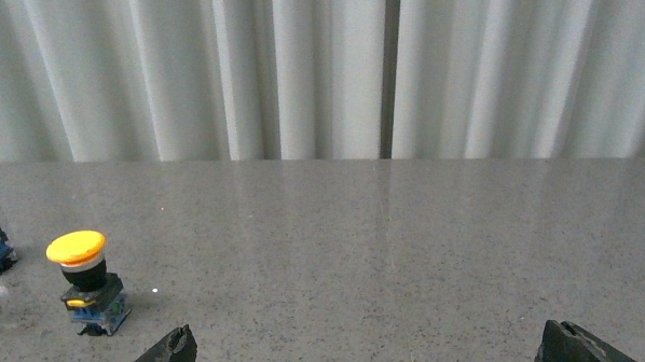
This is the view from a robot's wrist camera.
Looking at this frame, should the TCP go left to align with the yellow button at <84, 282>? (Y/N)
Y

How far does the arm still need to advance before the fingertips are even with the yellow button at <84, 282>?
approximately 18.2 cm

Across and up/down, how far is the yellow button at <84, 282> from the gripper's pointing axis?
left: 18.4 cm, down: 11.6 cm

